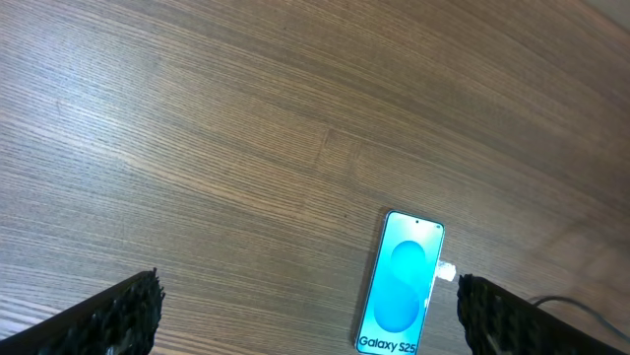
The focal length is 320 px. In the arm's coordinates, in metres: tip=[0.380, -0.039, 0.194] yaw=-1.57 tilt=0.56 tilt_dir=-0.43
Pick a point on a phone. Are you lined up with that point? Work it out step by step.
Phone: pixel (403, 289)
Where the gripper would land: (256, 224)
Error right in the picture ≈ 0.150 m
Error up in the picture ≈ -0.068 m
Picture right, in the arm's axes = (cos(yaw), sin(yaw)) = (cos(-1.57), sin(-1.57)) = (0.001, -1.000)
Picture up, in the arm's axes = (-sin(yaw), cos(yaw)) = (1.000, 0.001)
Move = error right × picture right + error up × picture up = 0.150 × (0.001, -1.000) + (-0.068) × (1.000, 0.001) = (-0.068, -0.150) m
Goal = tip + move = (0.380, -0.039) + (-0.068, -0.150) = (0.312, -0.189) m
Distance to move = √((-0.068)² + (-0.150)²) = 0.165 m
Lined up (within 0.02 m)? 0.165 ≥ 0.02, so no
